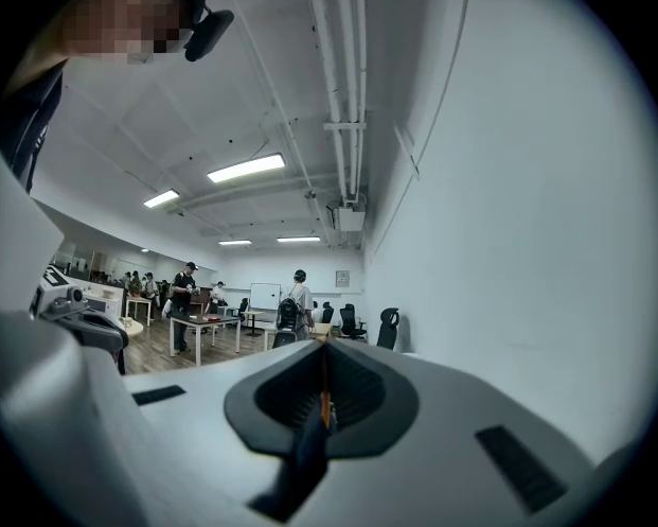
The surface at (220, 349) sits 2.821 m from the camera.
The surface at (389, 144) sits 1.523 m from the camera.
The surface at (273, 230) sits 4.556 m from the camera.
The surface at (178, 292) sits 2.201 m from the camera.
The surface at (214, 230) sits 4.710 m from the camera.
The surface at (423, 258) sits 1.021 m from the camera.
